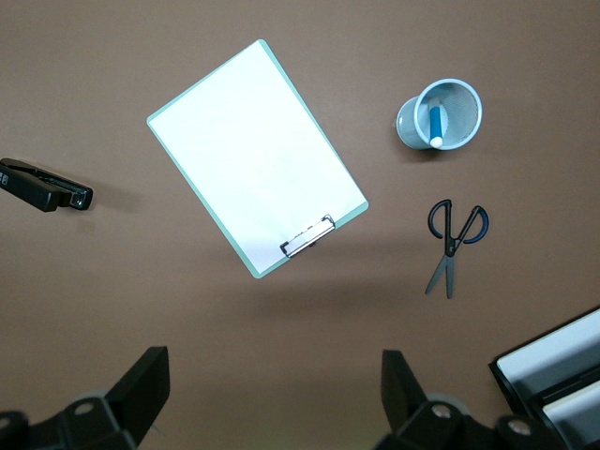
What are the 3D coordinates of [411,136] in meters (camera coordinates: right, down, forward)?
(0.154, -0.128, 0.512)

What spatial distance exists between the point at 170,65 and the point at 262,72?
14.3cm

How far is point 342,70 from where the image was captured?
0.554 meters

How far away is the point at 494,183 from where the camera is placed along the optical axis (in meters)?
0.575

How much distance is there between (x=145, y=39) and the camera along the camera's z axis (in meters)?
0.549

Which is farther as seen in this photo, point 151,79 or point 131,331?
point 131,331

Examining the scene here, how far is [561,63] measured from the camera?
55.1 cm

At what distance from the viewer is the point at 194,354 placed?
617 millimetres

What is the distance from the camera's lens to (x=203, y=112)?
1.843ft

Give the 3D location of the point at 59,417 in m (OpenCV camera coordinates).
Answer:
(-0.069, 0.054, 0.102)

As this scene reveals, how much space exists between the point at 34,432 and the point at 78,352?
620 mm

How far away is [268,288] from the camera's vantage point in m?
0.600

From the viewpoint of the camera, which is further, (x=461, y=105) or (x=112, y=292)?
(x=112, y=292)

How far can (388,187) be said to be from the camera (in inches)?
22.74

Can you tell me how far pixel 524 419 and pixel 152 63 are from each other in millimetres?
620

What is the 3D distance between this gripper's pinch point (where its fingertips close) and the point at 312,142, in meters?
0.447

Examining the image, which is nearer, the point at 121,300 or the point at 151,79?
the point at 151,79

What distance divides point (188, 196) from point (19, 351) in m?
0.403

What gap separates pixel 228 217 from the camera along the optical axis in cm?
58.4

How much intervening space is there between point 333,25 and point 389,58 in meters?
0.099

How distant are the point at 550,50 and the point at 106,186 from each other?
723 mm

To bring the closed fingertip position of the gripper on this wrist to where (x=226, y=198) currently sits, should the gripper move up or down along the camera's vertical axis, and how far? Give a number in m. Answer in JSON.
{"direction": "up", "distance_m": 0.105}

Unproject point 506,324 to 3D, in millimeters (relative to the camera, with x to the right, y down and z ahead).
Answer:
(345, 166, 607)

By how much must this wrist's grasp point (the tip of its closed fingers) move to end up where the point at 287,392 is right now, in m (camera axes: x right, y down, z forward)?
(-0.015, 0.227, 0.461)

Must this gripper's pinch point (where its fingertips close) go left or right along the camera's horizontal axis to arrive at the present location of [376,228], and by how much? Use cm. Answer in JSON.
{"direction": "right", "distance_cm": 13.0}
